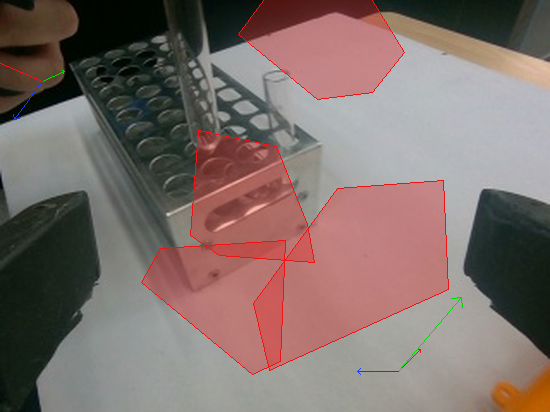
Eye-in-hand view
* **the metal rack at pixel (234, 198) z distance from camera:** 21.1 cm
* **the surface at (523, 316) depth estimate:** 7.6 cm
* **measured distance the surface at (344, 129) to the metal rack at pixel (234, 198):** 18.7 cm
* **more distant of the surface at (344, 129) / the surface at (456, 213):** the surface at (344, 129)
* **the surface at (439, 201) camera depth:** 28.8 cm
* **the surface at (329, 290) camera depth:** 23.8 cm
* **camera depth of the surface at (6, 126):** 40.2 cm
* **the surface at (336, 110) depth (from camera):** 38.3 cm
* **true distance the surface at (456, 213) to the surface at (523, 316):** 21.8 cm
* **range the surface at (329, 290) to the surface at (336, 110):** 21.1 cm
